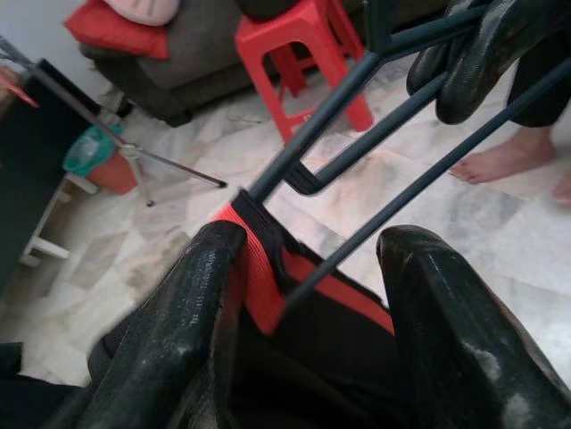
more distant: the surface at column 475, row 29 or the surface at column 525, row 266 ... The surface at column 525, row 266
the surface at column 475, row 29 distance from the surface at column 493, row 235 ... 33.3 in
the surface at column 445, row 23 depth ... 5.0 in
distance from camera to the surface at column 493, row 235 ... 33.8 in
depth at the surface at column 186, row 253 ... 3.0 in
